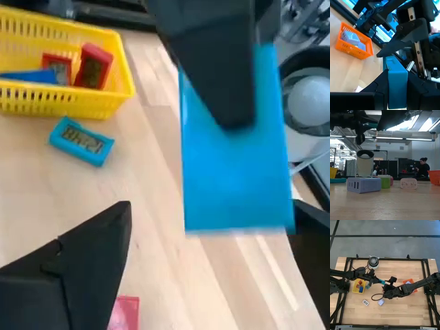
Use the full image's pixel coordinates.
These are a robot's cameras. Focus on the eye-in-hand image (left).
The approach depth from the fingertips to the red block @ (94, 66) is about 27.3 cm.
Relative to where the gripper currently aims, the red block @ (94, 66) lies 11.7 cm left and 4.0 cm up.
